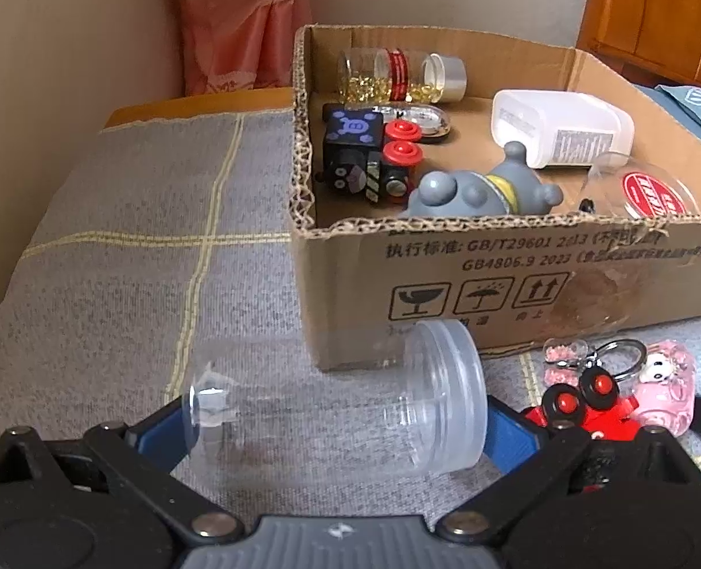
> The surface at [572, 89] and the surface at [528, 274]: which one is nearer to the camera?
surface at [528, 274]
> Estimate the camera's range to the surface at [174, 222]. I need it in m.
0.228
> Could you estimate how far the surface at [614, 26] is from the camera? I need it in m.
0.707
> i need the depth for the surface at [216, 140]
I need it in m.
0.286
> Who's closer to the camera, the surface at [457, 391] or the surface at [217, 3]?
surface at [457, 391]
